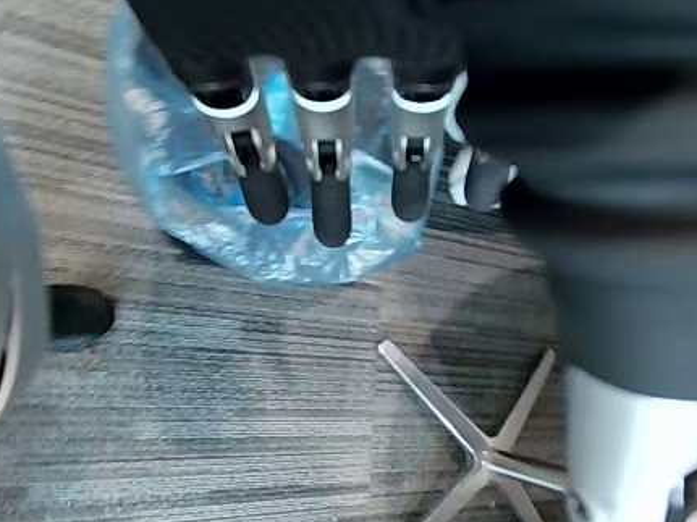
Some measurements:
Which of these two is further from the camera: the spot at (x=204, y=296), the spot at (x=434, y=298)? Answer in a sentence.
Of the spot at (x=204, y=296) and the spot at (x=434, y=298), the more distant from the viewpoint is the spot at (x=434, y=298).
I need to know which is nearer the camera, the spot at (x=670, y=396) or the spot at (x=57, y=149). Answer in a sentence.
Measured from the camera, the closer of the spot at (x=670, y=396) and the spot at (x=57, y=149) is the spot at (x=670, y=396).
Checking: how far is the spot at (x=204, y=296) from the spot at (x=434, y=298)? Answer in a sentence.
The distance from the spot at (x=204, y=296) to the spot at (x=434, y=298) is 12.9 inches.
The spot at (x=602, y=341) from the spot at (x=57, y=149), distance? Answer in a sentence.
The direct distance between the spot at (x=602, y=341) and the spot at (x=57, y=149) works out to 24.4 inches.
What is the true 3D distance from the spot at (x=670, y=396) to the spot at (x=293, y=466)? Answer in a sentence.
The vector from the spot at (x=670, y=396) to the spot at (x=293, y=466) has a length of 23.9 inches.
